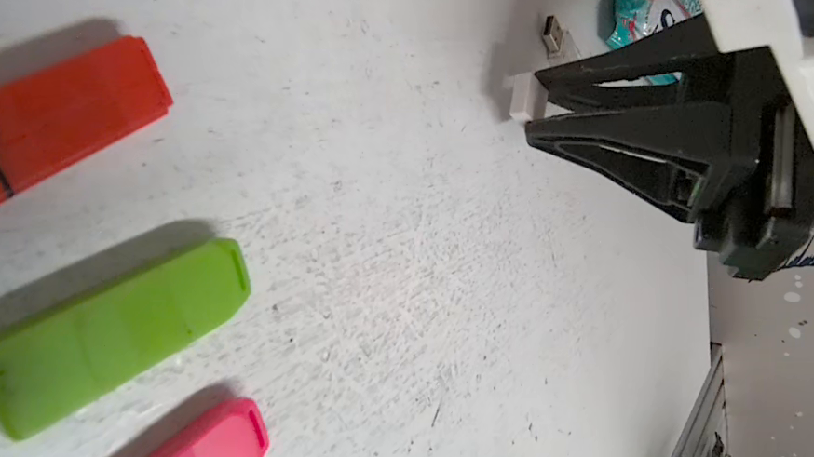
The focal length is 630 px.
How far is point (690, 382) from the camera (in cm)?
60.4
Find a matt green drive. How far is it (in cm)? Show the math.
Location: (48, 364)
Endpoints: (93, 291), (135, 375)
Apparent size = √((135 − 93)² + (375 − 291)²) = 94 px
Physical size ≈ 1.8 cm
Depth = focal length × physical size ÷ apparent size = 630 × 1.8 ÷ 94 = 12.1 cm
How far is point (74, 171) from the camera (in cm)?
12.8
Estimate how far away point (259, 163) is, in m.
0.167
